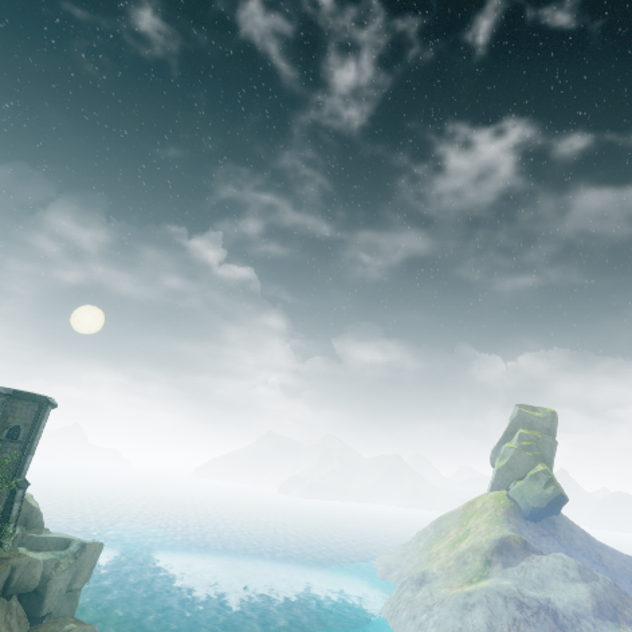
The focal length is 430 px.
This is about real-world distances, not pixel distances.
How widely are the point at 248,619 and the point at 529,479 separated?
43209 mm

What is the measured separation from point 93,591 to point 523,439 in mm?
71284

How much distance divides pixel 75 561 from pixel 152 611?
34.5 metres

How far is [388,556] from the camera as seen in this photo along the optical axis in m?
72.0

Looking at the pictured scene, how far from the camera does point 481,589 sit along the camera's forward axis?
122ft

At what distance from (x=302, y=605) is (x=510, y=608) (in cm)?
3581

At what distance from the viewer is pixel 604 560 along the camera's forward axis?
52.3 meters

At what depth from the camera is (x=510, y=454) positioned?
64428 mm

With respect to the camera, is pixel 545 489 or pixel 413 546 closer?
pixel 545 489

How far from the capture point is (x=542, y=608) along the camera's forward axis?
116 ft

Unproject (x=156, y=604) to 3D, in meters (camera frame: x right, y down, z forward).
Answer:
(-22.71, 42.45, 69.23)

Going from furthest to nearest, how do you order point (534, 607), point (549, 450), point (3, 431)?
point (549, 450)
point (534, 607)
point (3, 431)

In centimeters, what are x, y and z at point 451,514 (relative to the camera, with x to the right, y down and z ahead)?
(2126, 3010, 6547)

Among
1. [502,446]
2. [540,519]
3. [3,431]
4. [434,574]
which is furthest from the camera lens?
[502,446]

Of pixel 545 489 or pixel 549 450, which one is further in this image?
pixel 549 450

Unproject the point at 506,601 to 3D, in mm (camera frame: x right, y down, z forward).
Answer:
(16070, 23525, 35519)

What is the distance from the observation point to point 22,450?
32.6 m

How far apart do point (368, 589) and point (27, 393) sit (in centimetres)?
4839

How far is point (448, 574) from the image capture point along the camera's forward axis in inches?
1688

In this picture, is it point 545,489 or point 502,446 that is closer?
point 545,489

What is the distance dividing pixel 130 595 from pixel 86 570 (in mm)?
46435

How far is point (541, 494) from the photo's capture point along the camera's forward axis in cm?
5724

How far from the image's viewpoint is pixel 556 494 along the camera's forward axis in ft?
186
